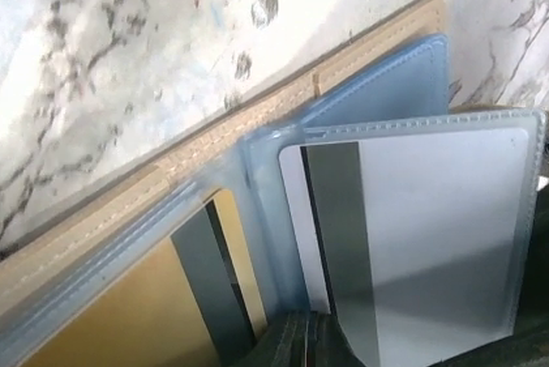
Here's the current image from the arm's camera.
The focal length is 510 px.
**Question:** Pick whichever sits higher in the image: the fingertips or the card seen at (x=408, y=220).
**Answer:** the card seen at (x=408, y=220)

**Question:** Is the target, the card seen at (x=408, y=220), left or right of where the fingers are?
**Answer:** right

